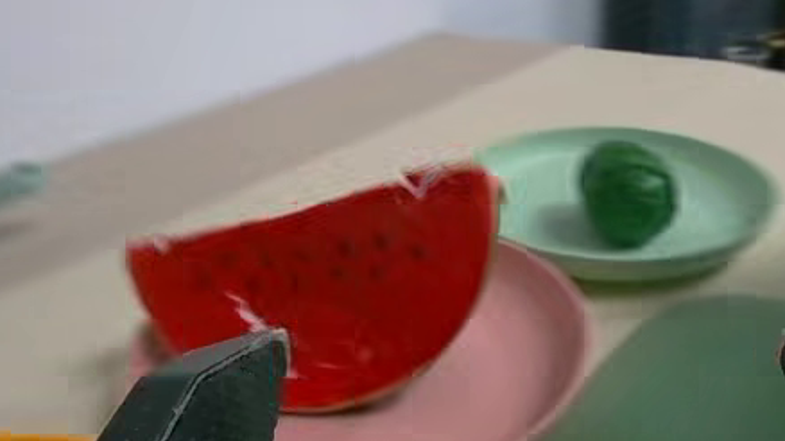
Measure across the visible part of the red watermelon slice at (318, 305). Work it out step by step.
Actual span ≈ 13.7 cm
Opposite edges: (167, 343), (487, 263)
Span in pixels = √((487 − 167)² + (343 − 263)²) = 330 px
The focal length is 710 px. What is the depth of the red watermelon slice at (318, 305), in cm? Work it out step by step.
Distance from the camera = focal length × actual span ÷ span in pixels = 710 × 13.7 ÷ 330 = 29.5 cm
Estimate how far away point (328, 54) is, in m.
0.79
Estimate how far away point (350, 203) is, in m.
0.28
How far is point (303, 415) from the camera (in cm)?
28.8
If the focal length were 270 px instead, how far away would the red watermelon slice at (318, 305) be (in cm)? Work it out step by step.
Distance from the camera = focal length × actual span ÷ span in pixels = 270 × 13.7 ÷ 330 = 11.2 cm
